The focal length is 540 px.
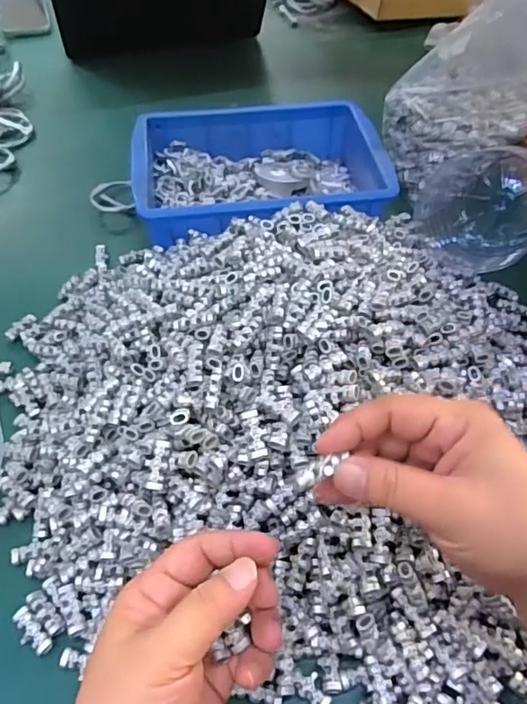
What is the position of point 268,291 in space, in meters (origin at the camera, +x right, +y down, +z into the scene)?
(0.004, -0.043, 0.383)

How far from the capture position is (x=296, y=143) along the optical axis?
24.36 inches

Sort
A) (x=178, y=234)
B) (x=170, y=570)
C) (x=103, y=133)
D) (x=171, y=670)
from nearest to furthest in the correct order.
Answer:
(x=171, y=670) → (x=170, y=570) → (x=178, y=234) → (x=103, y=133)

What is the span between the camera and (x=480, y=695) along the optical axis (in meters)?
0.300

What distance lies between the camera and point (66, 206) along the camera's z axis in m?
0.616

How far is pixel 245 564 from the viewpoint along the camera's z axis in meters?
0.243

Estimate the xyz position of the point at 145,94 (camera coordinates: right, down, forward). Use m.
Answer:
(-0.169, -0.368, 0.769)

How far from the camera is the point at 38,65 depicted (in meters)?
0.783

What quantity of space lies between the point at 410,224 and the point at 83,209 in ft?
1.200

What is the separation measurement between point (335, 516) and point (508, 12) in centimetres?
58.3

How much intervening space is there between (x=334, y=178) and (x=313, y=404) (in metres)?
0.352

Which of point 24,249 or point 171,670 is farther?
point 24,249

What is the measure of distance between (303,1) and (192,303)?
0.759 meters

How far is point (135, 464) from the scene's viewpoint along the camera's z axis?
336 millimetres

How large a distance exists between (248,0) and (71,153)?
36.6cm

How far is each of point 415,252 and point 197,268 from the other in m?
0.206

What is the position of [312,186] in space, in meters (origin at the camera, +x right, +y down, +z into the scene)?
(0.051, -0.173, 0.564)

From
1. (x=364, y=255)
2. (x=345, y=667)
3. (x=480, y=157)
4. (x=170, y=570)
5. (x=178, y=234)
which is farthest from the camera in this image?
(x=480, y=157)

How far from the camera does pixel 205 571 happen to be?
0.259 meters

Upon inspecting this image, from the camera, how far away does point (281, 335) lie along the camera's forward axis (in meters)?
0.366

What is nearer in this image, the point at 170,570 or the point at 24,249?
the point at 170,570

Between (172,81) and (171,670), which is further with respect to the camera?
(172,81)

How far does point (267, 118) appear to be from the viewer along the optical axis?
60.3cm
